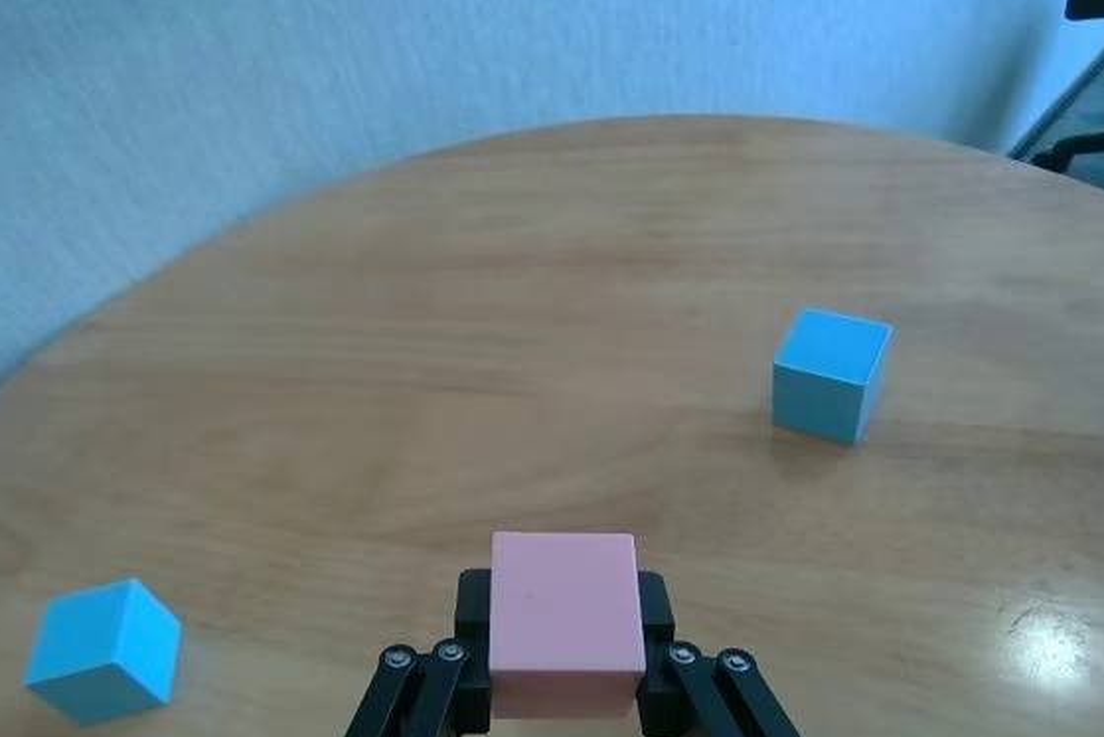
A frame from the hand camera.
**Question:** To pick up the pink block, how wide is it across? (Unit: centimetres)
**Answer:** 2.9

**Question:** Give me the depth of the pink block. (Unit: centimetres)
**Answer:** 14.6

